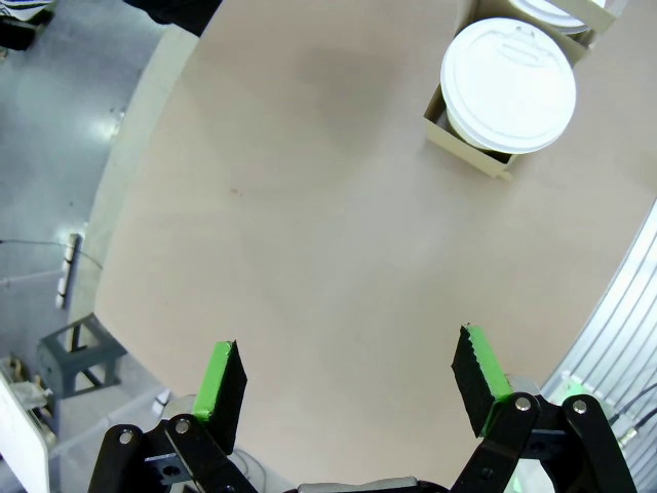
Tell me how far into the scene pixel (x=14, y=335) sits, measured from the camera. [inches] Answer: It's about 88.2 inches away.
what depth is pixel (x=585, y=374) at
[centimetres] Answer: Pixel (x=585, y=374) sits about 46.0 centimetres away.
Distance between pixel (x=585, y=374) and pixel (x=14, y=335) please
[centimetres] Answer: Straight line: 351.5 centimetres.
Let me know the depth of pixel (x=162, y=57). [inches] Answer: The depth is 58.4 inches.
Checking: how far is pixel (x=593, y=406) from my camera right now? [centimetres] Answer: 8.1 centimetres.
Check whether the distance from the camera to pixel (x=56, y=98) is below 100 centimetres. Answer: No.
